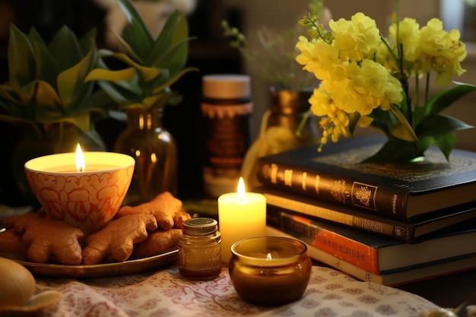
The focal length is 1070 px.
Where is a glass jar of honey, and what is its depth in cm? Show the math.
Pixel: (200, 249)
Edge pixels: (199, 279), (201, 217)
Apparent size = sqrt((201 - 199)^2 + (279 - 217)^2) = 62 px
Physical size ≈ 6.2 cm
Depth = focal length * physical size / apparent size = 1070 * 6.2 / 62 = 107.0 cm
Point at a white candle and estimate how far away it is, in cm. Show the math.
Pixel: (240, 217)
Edge pixels: (223, 261), (250, 192)
Apparent size = sqrt((250 - 223)^2 + (261 - 192)^2) = 74 px
Physical size ≈ 8.0 cm
Depth = focal length * physical size / apparent size = 1070 * 8.0 / 74 = 115.7 cm
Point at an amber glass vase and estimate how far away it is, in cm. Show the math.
Pixel: (148, 155)
Edge pixels: (144, 109), (153, 197)
Apparent size = sqrt((153 - 144)^2 + (197 - 109)^2) = 88 px
Physical size ≈ 10.8 cm
Depth = focal length * physical size / apparent size = 1070 * 10.8 / 88 = 131.3 cm
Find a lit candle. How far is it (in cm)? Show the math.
Pixel: (80, 185)
Edge pixels: (28, 182), (128, 187)
Apparent size = sqrt((128 - 28)^2 + (187 - 182)^2) = 100 px
Physical size ≈ 10.3 cm
Depth = focal length * physical size / apparent size = 1070 * 10.3 / 100 = 110.2 cm
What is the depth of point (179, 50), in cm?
131.0
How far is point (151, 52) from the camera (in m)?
1.303
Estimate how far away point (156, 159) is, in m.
1.297
